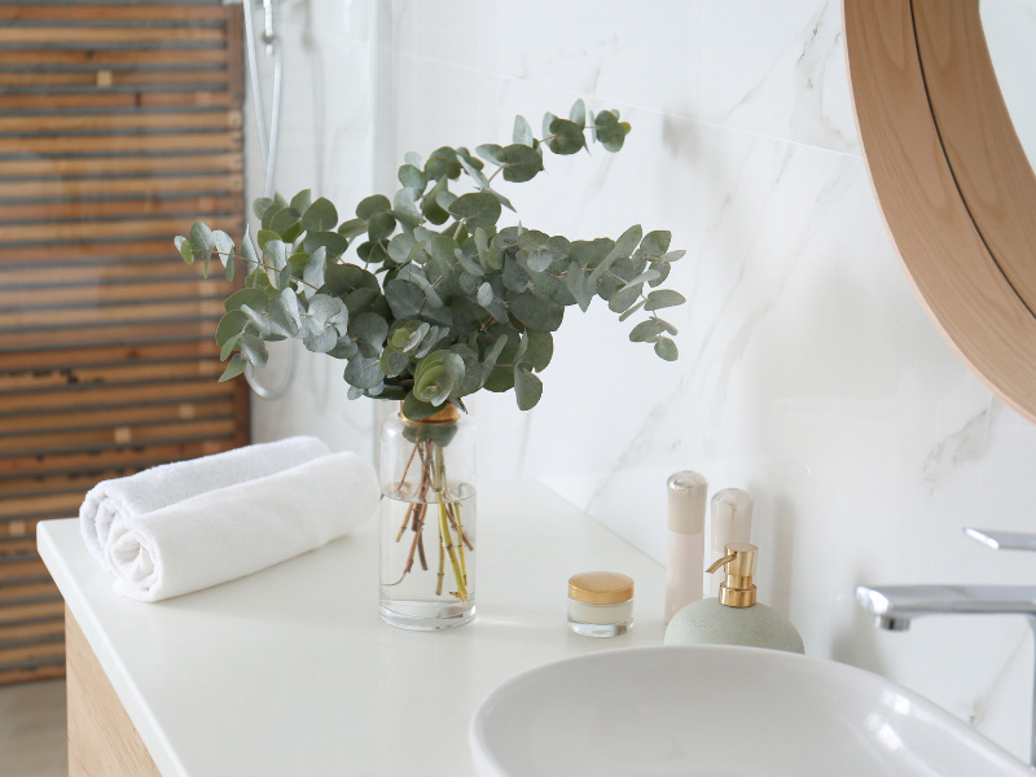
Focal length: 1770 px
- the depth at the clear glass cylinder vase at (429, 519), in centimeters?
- I'd estimate 159.4 centimeters.
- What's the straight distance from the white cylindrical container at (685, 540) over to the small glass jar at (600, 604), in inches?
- Somewhere around 4.0 inches.
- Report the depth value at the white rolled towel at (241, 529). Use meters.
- Around 1.681 meters.
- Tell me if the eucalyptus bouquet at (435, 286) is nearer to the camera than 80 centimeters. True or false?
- false
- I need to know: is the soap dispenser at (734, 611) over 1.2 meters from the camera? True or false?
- true
